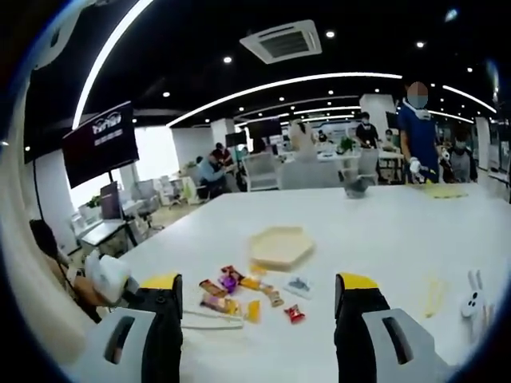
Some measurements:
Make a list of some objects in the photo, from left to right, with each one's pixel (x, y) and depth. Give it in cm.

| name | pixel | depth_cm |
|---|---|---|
| office chair | [145, 191] | 266.8 |
| office chair | [170, 189] | 422.5 |
| office chair | [202, 191] | 262.6 |
| brown candy | [207, 285] | 39.3 |
| purple candy | [229, 282] | 39.0 |
| black monitor | [233, 140] | 407.9 |
| yellow candy | [253, 314] | 29.2 |
| office chair | [260, 168] | 228.4 |
| black monitor | [271, 128] | 289.8 |
| brown candy | [276, 301] | 32.4 |
| beige hexagonal tray | [280, 248] | 52.6 |
| red candy | [294, 313] | 28.0 |
| gray bowl | [354, 188] | 80.3 |
| office chair | [368, 160] | 198.6 |
| black monitor | [391, 117] | 243.7 |

